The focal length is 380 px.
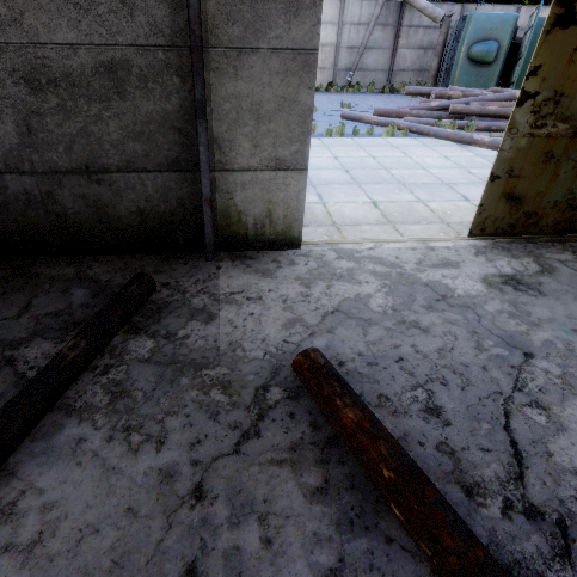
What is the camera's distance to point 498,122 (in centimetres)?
1272

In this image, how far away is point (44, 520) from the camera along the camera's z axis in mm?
2459

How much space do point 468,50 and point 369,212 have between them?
13.8 metres

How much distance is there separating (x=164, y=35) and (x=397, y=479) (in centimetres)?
462

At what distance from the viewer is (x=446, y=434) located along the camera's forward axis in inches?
128

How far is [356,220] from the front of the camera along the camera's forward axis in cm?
690

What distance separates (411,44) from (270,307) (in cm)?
2030

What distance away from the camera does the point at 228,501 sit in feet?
8.75

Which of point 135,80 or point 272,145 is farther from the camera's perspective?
point 272,145

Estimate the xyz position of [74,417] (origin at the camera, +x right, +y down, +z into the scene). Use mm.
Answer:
(-1807, 1088, 3109)

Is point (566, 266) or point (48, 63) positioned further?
point (566, 266)

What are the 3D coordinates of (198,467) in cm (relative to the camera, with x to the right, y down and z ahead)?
(-68, 136, 284)

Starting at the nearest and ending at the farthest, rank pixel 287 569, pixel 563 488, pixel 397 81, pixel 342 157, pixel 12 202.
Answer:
pixel 287 569
pixel 563 488
pixel 12 202
pixel 342 157
pixel 397 81

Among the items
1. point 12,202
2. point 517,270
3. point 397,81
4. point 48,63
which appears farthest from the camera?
point 397,81

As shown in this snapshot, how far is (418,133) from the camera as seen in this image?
1232 centimetres

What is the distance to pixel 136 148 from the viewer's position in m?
4.52

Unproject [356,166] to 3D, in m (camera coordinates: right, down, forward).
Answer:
(1.63, -2.97, 9.47)

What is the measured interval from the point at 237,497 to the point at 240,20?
14.7ft

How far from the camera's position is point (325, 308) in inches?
179

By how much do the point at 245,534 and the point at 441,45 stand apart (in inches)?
856

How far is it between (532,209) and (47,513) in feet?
23.3

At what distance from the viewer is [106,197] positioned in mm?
4798

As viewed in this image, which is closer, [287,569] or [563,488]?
[287,569]
